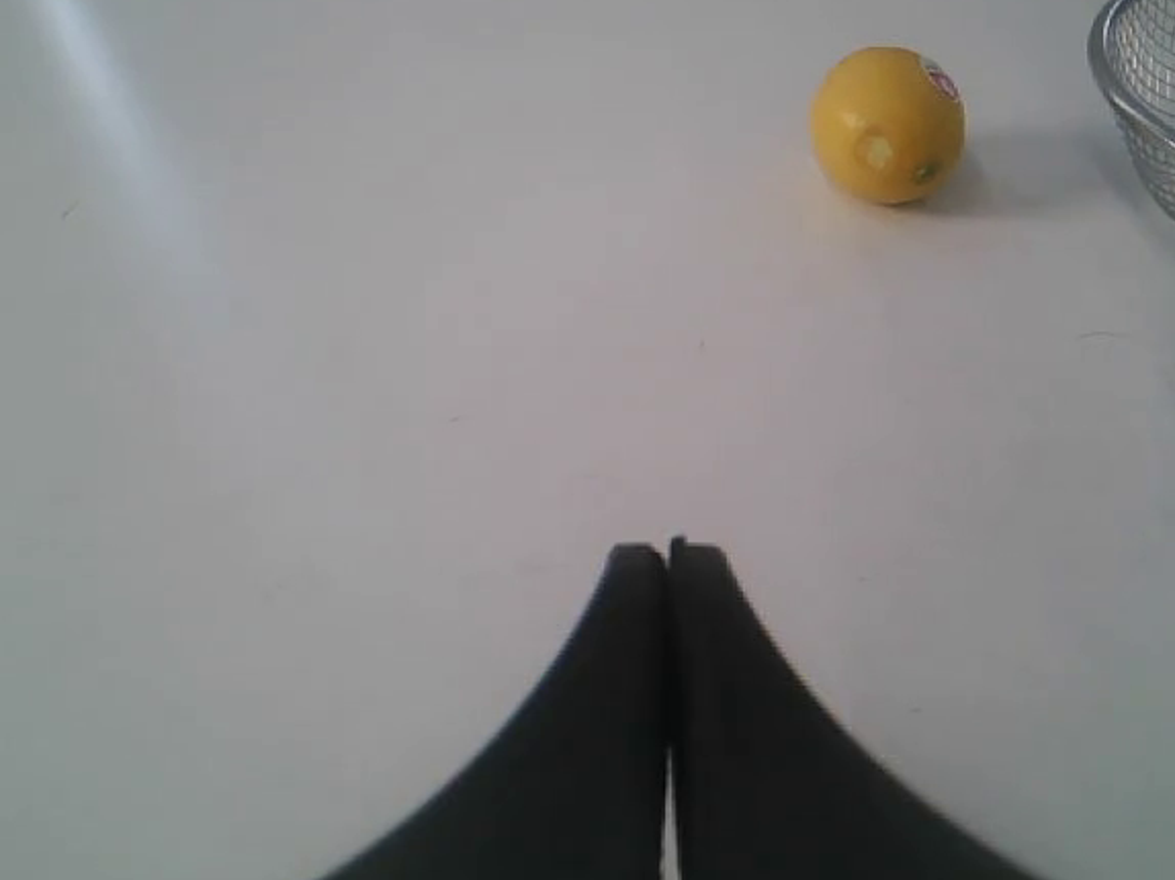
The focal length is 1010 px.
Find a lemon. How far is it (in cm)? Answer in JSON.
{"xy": [885, 113], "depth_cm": 36.6}
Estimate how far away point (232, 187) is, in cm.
44.1
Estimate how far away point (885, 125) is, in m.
0.367
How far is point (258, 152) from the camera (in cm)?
46.3
